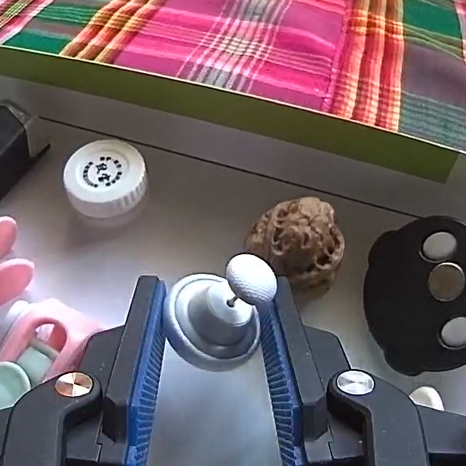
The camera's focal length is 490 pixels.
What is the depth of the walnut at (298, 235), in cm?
13.6
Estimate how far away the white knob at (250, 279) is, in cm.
10.1
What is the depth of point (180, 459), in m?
0.110
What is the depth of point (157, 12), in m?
0.243
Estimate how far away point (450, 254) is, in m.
0.121
